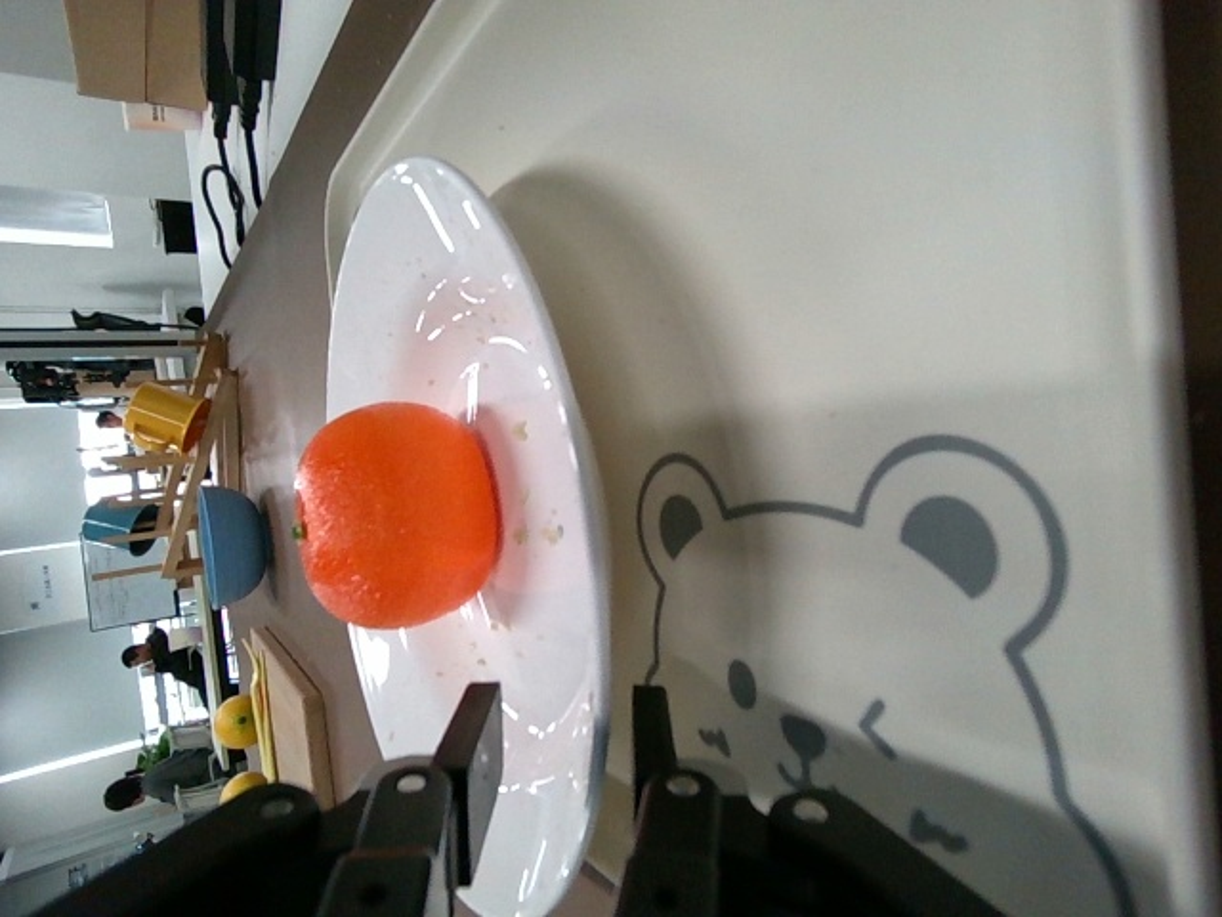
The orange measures 6.6 cm across.
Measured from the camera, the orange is 22.8 cm away.
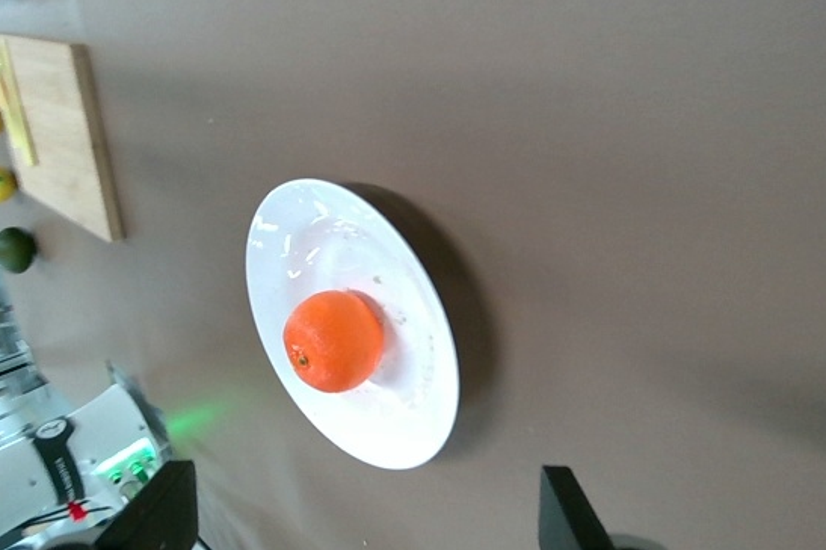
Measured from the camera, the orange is 40.2 cm away.
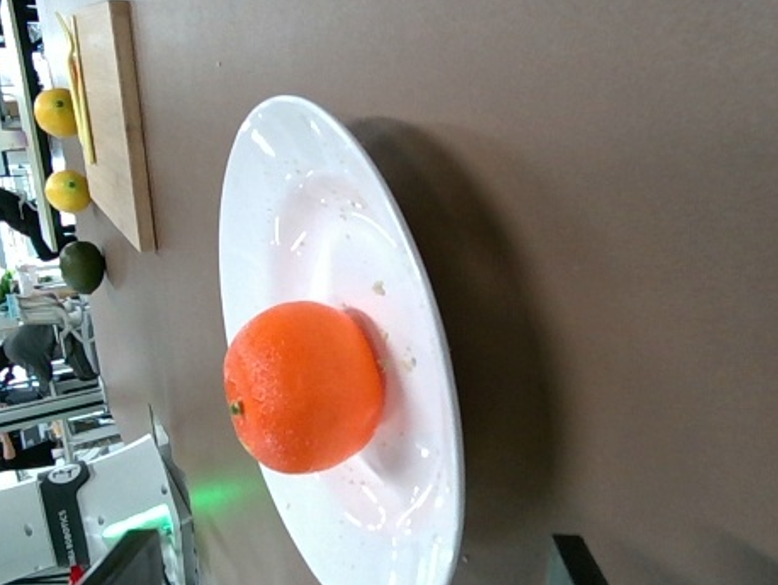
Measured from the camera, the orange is 26.1 cm away.
